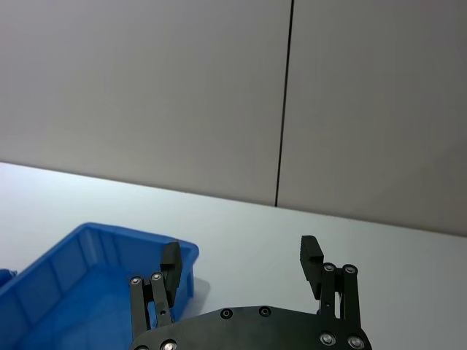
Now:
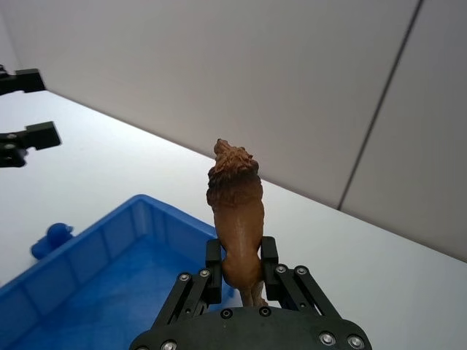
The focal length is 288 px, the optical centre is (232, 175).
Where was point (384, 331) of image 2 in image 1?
hidden
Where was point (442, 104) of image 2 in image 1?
[329, 100]
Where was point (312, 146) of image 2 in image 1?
[241, 155]
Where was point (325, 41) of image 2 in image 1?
[231, 66]
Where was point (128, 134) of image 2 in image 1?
[65, 180]
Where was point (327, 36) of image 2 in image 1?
[231, 61]
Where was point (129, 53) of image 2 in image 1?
[56, 103]
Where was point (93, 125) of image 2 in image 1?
[26, 179]
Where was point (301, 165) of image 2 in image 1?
[236, 175]
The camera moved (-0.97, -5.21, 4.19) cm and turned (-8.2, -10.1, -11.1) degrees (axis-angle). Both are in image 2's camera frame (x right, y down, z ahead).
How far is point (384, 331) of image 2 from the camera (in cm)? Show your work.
Same point in image 1: hidden, so can't triangulate
Depth by eye ≈ 33.5 cm
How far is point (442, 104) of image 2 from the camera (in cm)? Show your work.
Same point in image 1: (329, 100)
Lens distortion: small
Without the rotation = (329, 100) rotated by (8.2, 10.1, 11.1) degrees = (415, 74)
Shift in y = 74 - 104 = -30 px
Pixels from centre = 74 - 175 = -101 px
Depth = (focal length · move down - pixels from centre · move ahead) / shift = (288 · (-5.21) - (-101) · 4.19) / (-30) = (-1500.48 - (-423.19)) / (-30) = -1077.29 / (-30) = 35.9 cm
